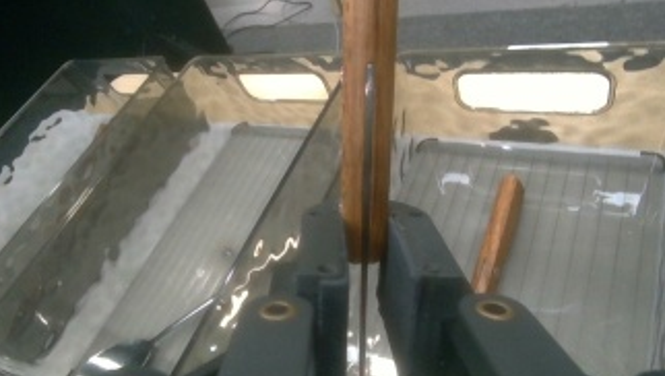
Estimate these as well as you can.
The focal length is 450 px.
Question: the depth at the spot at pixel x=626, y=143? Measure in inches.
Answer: The spot at pixel x=626, y=143 sits about 10.5 inches away.

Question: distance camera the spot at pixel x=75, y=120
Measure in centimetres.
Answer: Approximately 47.3 centimetres.

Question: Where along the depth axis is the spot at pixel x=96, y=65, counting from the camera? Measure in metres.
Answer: I'd estimate 0.443 metres.

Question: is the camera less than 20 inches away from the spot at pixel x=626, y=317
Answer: yes

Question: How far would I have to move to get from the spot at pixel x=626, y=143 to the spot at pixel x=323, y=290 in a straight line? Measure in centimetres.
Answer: It comes to 26.3 centimetres.

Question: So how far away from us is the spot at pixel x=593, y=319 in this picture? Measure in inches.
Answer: Roughly 8.6 inches.

